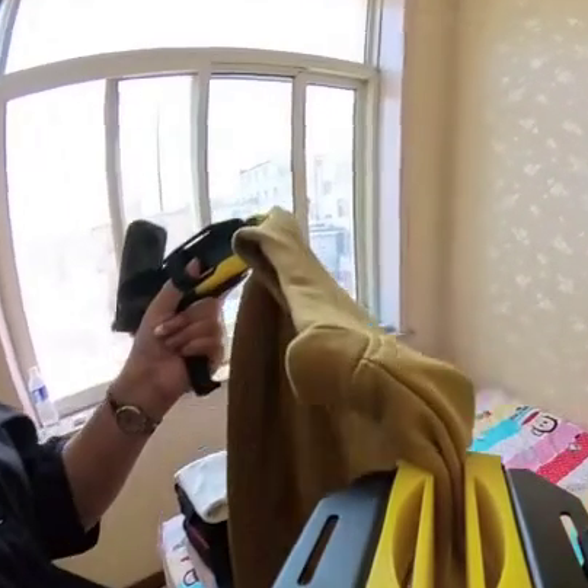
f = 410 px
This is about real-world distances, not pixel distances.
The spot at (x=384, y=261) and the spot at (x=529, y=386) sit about 0.98 m from each other.
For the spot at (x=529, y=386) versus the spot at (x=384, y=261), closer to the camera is the spot at (x=529, y=386).
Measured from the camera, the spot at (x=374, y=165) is 2.20 m away.
